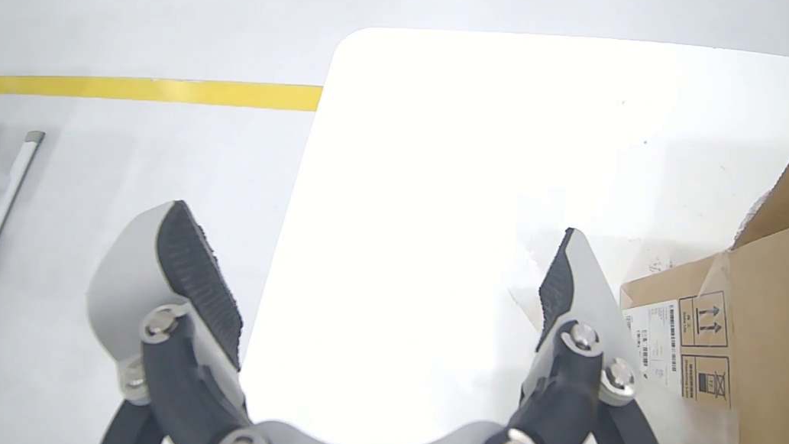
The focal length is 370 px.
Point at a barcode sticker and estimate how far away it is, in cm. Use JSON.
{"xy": [651, 326], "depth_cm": 28.4}
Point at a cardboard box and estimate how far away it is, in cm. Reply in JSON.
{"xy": [752, 337], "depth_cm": 16.7}
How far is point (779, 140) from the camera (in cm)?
36.9
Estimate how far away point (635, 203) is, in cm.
37.7
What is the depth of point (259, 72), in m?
1.306
